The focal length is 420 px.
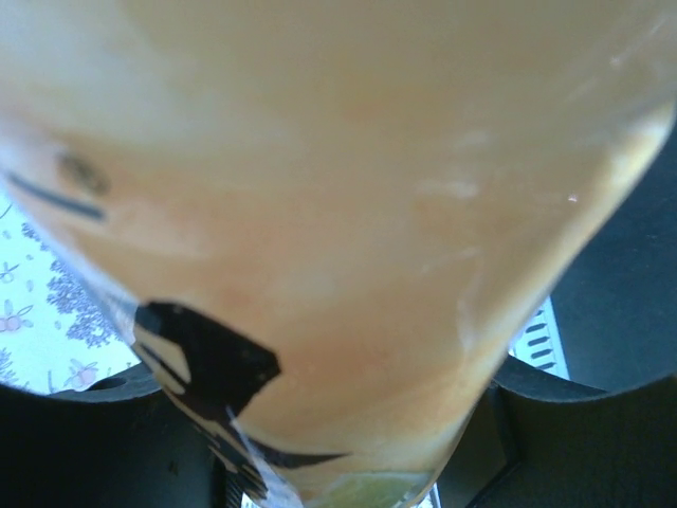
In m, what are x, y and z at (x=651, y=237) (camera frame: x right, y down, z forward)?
(0.266, -0.015, 0.345)

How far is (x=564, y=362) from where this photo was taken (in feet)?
1.091

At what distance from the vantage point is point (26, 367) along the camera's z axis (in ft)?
0.924

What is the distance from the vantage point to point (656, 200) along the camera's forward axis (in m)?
0.346

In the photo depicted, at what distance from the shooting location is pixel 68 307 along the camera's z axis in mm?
286

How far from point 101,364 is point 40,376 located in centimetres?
4.0

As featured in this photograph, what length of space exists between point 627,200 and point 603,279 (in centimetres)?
7.0

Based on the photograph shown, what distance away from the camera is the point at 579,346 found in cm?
33.5

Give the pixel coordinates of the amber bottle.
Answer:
(339,211)

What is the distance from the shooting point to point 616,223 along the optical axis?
341 millimetres

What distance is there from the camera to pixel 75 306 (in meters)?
0.287

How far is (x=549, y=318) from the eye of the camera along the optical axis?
332 millimetres

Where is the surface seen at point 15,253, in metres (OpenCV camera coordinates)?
(-0.220, -0.001, 0.282)
